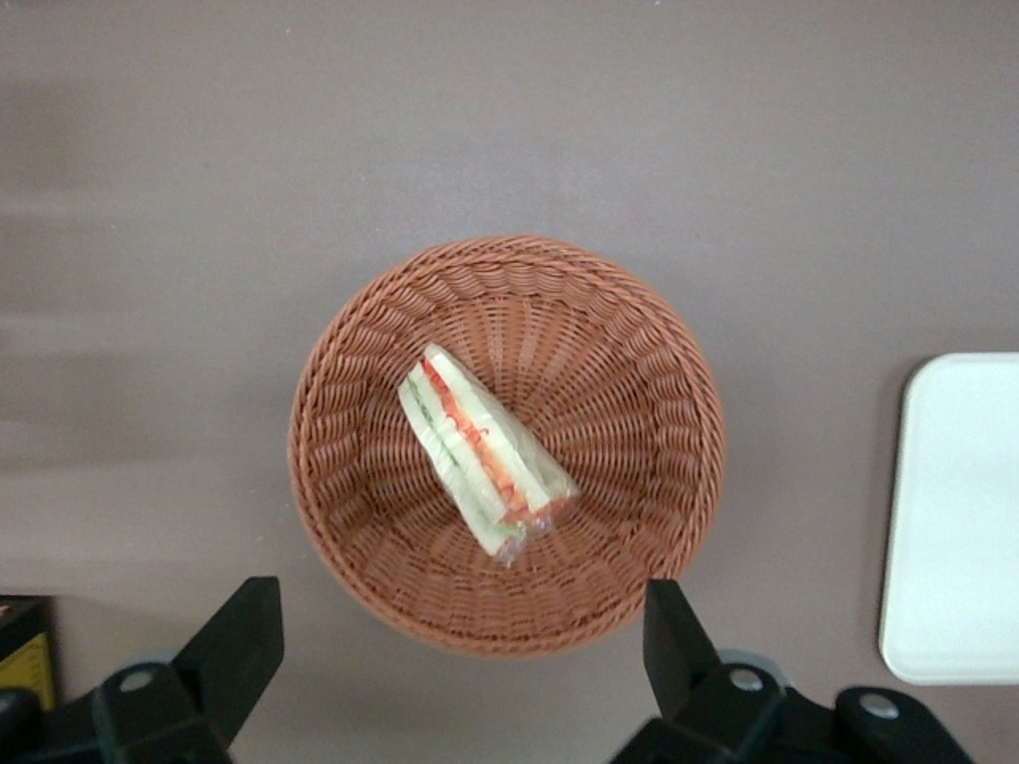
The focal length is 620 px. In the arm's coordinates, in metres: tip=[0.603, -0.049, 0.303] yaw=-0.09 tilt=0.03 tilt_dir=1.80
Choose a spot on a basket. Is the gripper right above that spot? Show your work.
Basket: at (575, 343)
Where the gripper would land: (495, 429)
Error right in the picture ≈ 0.056 m
Error up in the picture ≈ 0.047 m
Picture right, in the arm's axes = (cos(yaw), sin(yaw)) = (cos(-0.09), sin(-0.09)) = (0.996, -0.090)
Picture up, in the arm's axes = (-sin(yaw), cos(yaw)) = (0.090, 0.996)
Move = error right · picture right + error up · picture up = 0.056 · (0.996, -0.090) + 0.047 · (0.090, 0.996) = (0.060, 0.042) m
New position = tip + move = (0.603, -0.049) + (0.060, 0.042) = (0.663, -0.007) m
Distance to move = √(0.060² + 0.042²) = 0.073 m
Lined up (within 0.02 m)? 0.073 ≥ 0.02, so no
